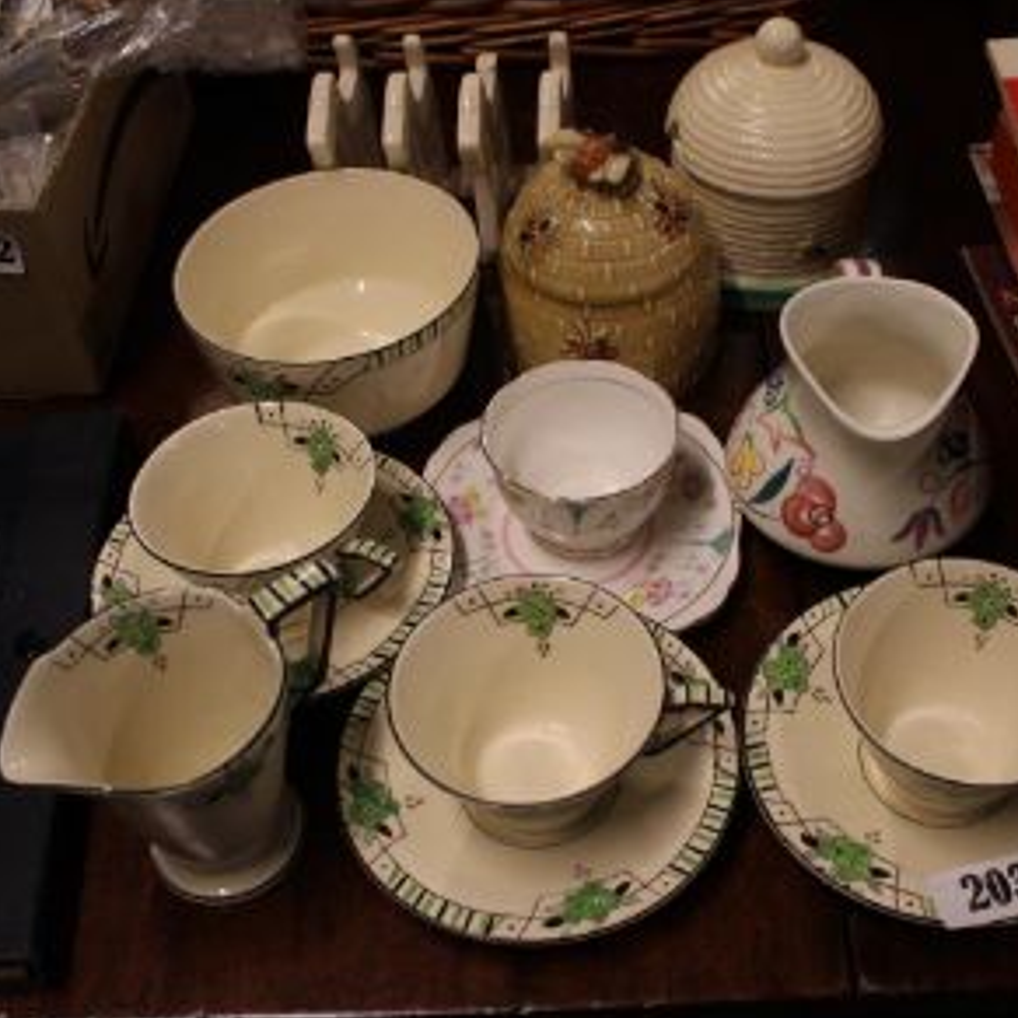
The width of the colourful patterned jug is 92 millimeters.
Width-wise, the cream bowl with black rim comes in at 126 millimeters.
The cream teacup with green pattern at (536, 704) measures 97 millimeters across.
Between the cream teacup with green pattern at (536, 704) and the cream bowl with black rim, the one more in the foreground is the cream teacup with green pattern.
